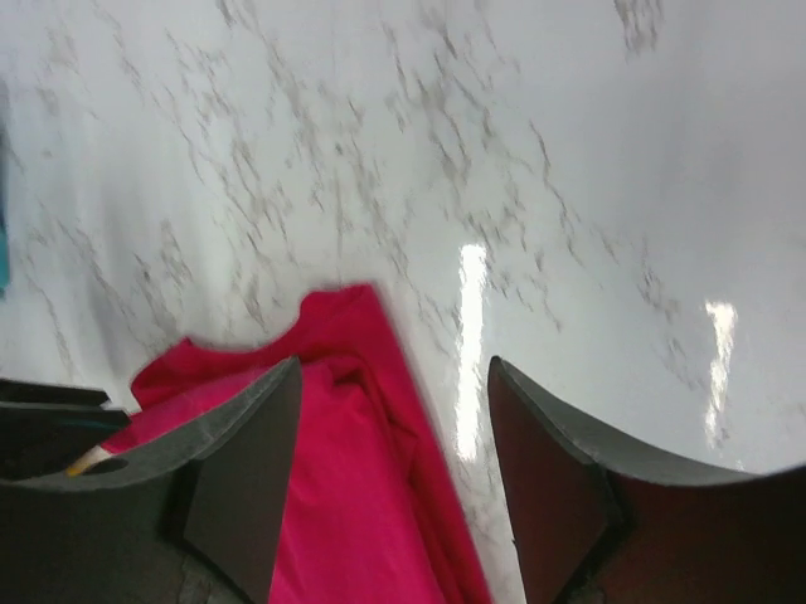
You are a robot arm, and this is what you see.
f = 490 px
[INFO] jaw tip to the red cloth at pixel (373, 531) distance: 7 inches
